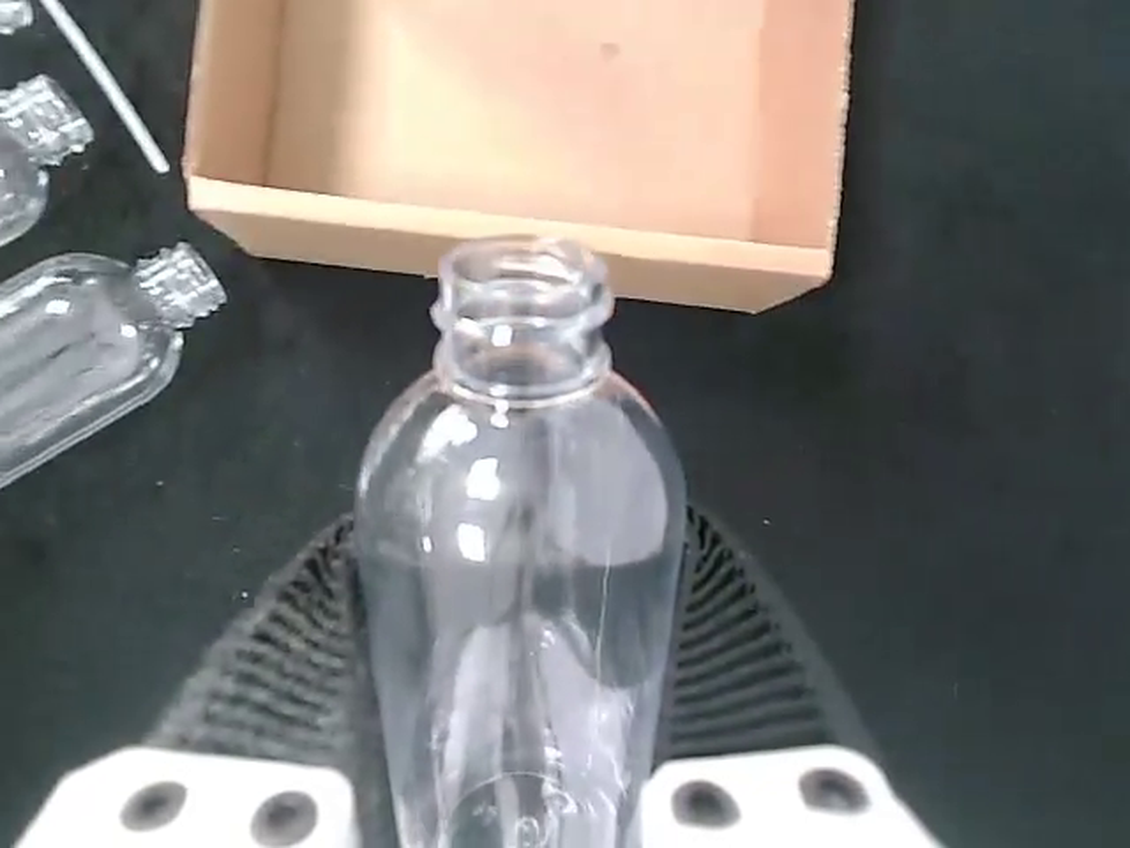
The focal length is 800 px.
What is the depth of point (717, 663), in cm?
9.4
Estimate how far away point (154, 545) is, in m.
0.230
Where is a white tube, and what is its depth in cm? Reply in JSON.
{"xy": [76, 34], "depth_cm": 22.8}
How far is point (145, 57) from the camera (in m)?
0.232
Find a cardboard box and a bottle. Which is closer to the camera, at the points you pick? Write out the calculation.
Cardboard box: at (371, 133), depth ≈ 23.6 cm
Bottle: at (92, 325), depth ≈ 20.6 cm
Compare the depths: 20.6 < 23.6
Closer: bottle
